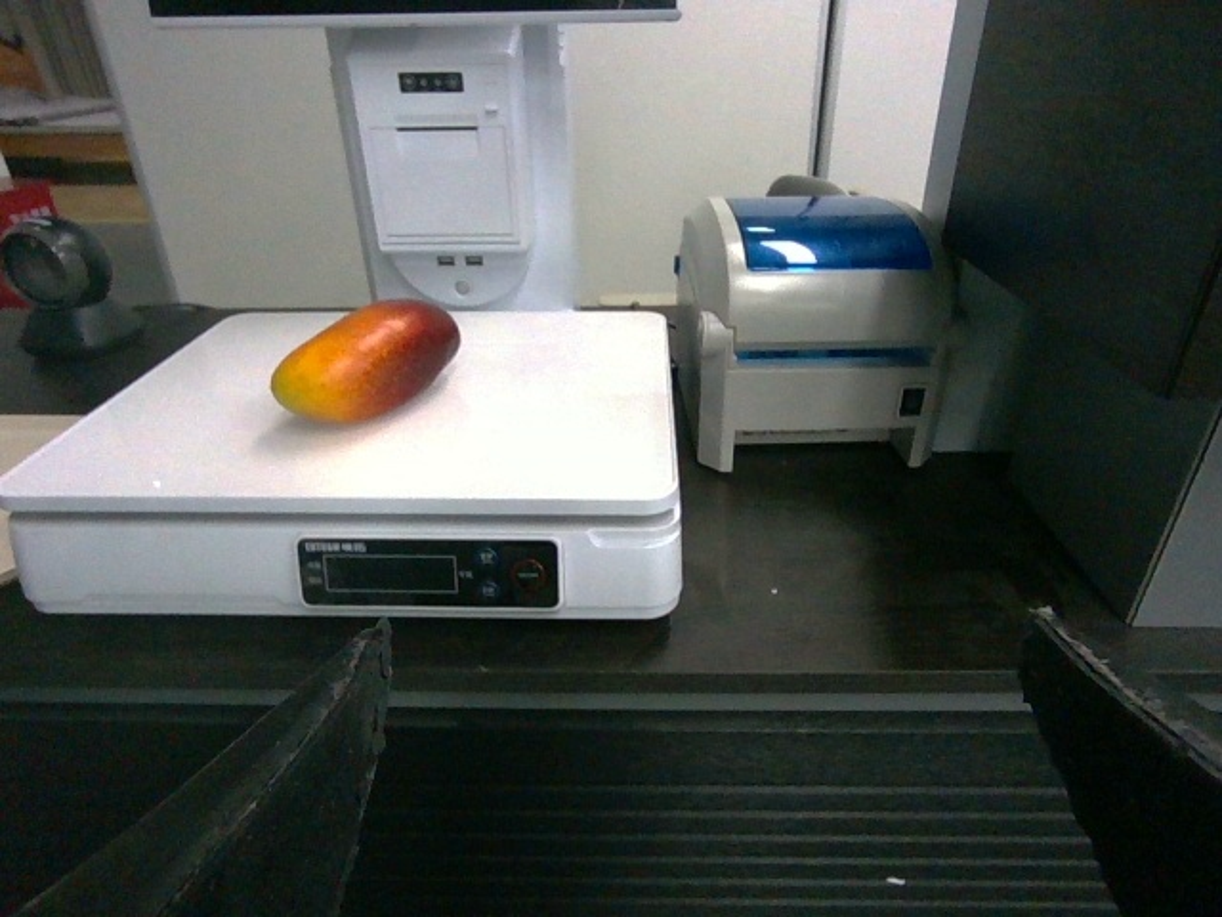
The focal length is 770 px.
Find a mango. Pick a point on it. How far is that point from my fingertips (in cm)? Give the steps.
Where the fingertips would meet: pixel (692, 651), depth: about 10.1 cm
Mango: pixel (365, 358), depth: about 42.2 cm
Forward = object depth - fingertip depth = 42.2 - 10.1 = 32.1 cm
Right of the fingertips: about -15.0 cm
Down from the fingertips: about -8.8 cm
Total distance = sqrt(forward^2 + right^2 + down^2) = sqrt(32.1^2 + (-15.0)^2 + (-8.8)^2) = 36.5 cm
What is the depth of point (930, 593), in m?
0.45
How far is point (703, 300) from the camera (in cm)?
53.4
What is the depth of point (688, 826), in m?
0.45
